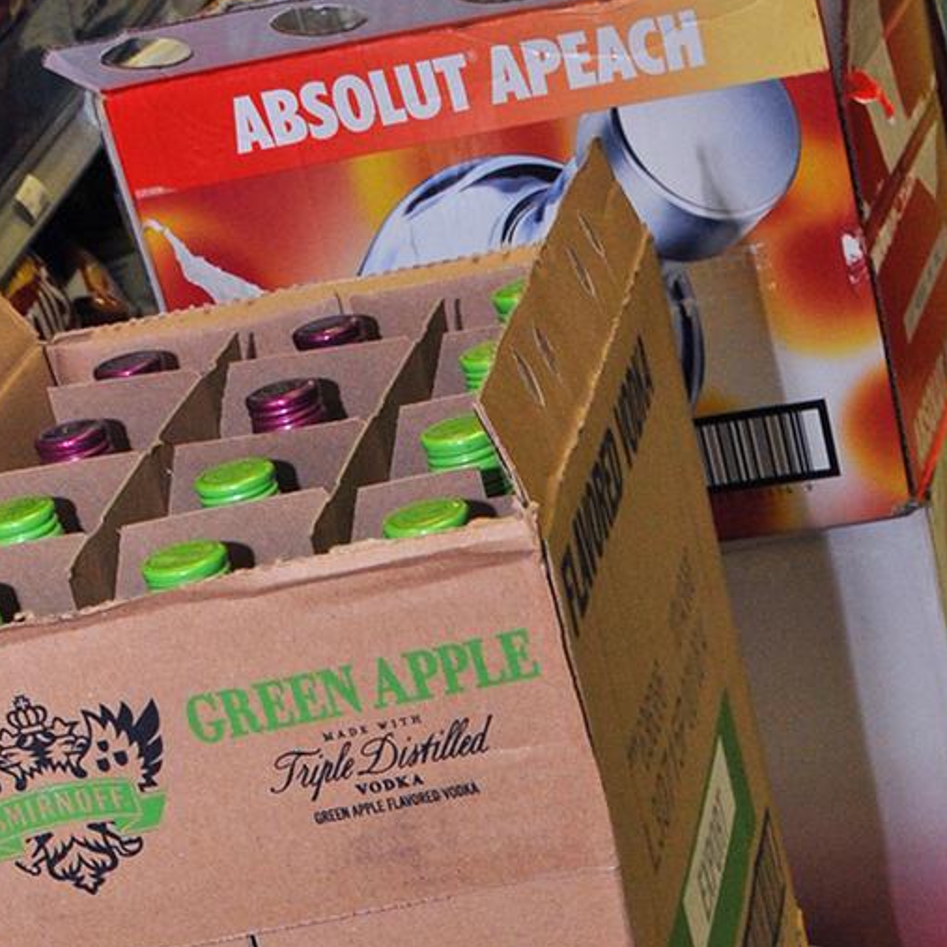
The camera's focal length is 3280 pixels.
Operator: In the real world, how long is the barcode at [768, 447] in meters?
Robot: 0.07 meters.
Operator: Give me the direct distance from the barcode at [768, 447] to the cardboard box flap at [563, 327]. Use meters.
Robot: 0.45 meters.
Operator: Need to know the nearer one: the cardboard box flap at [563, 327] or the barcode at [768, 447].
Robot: The cardboard box flap.
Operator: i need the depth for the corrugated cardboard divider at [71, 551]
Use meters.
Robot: 1.34 meters.
